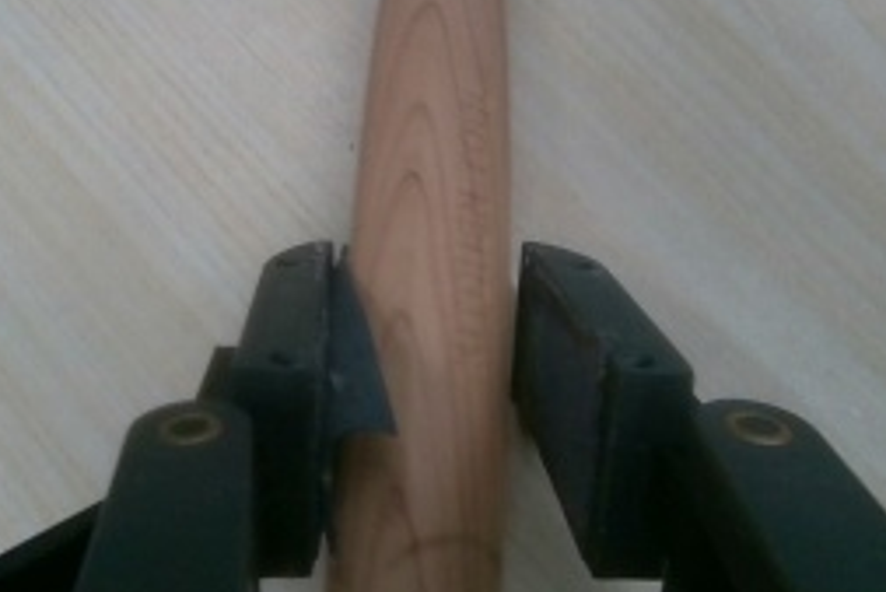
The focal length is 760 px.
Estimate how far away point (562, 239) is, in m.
0.118
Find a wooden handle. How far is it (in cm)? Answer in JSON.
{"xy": [421, 481], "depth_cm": 8.1}
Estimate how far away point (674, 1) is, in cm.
12.6
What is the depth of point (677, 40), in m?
0.125
